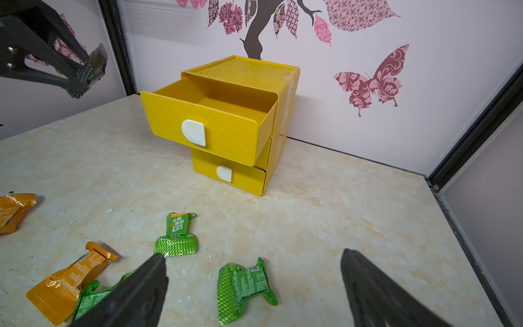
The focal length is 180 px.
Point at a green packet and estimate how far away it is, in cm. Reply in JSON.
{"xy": [240, 284], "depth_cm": 26.9}
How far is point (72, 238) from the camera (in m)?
0.312
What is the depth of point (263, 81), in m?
0.344
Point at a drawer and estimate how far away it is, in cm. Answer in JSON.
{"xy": [246, 177], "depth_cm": 39.9}
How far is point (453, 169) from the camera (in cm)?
52.0
